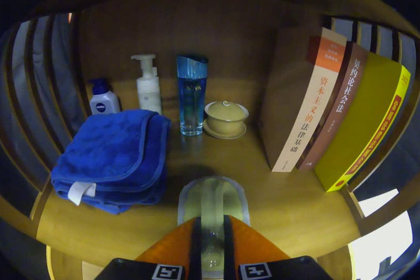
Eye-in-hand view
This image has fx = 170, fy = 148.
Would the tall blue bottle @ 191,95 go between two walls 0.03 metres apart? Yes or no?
no
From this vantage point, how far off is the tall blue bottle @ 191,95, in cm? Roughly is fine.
It's roughly 29 centimetres from the lens.
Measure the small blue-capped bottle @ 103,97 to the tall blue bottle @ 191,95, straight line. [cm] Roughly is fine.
Around 18 centimetres, point to point.
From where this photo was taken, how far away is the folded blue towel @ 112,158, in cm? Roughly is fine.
It's roughly 20 centimetres from the lens.
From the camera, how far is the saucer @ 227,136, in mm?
I'd say 341 millimetres.
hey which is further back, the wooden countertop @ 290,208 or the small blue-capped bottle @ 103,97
The small blue-capped bottle.
